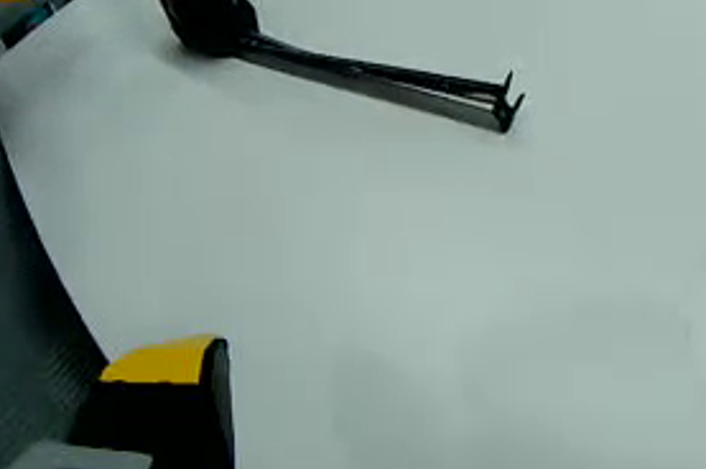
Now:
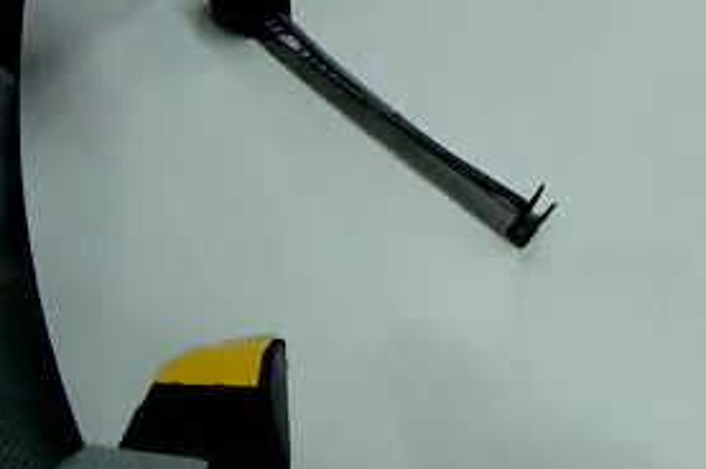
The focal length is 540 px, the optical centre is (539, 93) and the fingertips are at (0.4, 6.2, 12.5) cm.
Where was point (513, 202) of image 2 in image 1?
[490, 92]
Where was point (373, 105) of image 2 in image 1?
[351, 67]
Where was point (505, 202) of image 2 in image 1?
[483, 97]
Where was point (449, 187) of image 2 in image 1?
[433, 108]
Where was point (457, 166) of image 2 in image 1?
[437, 85]
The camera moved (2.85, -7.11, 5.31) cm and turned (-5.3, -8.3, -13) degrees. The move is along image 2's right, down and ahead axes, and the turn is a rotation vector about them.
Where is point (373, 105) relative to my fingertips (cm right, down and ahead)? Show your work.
Same point in image 1: (351, 67)
Lens distortion: small
Without the rotation = (351, 67) rotated by (5.3, 8.3, 13) degrees = (449, -13)
Disparity in y = -13 - 105 = -118 px
Pixels from centre = -13 - 93 = -106 px
Depth = (focal length * move down - pixels from centre * move ahead) / disparity = (540 * (-7.11) - (-106) * 5.31) / (-118) = (-3839.4 - (-562.86)) / (-118) = -3276.54 / (-118) = 27.8 cm
Right of the camera: about -8.8 cm
Down from the camera: about 0.7 cm
Offset = (right, down, depth) - fingertips = (-8.8, 0.7, 27.8) - (0.4, 6.2, 12.5) = (-9.2, -5.5, 15.3) cm
Would the fingertips close on that exact spot? no
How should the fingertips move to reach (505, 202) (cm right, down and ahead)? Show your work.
Same point in image 1: (483, 97)
Lens distortion: small
Without the rotation = (483, 97) rotated by (5.3, 8.3, 13) degrees = (567, 44)
Disparity in y = 44 - 202 = -158 px
Pixels from centre = 44 - 93 = -49 px
Depth = (focal length * move down - pixels from centre * move ahead) / disparity = (540 * (-7.11) - (-49) * 5.31) / (-158) = (-3839.4 - (-260.19)) / (-158) = -3579.21 / (-158) = 22.7 cm
Right of the camera = (x - centre x) * depth / focal length = (505 - 539) * 22.7 / 540 = -1.4 cm
Down from the camera = (y - centre y) * depth / focal length = (202 - 93) * 22.7 / 540 = 4.6 cm
Offset = (right, down, depth) - fingertips = (-1.4, 4.6, 22.7) - (0.4, 6.2, 12.5) = (-1.8, -1.6, 10.2) cm
Would the fingertips close on that exact spot? no
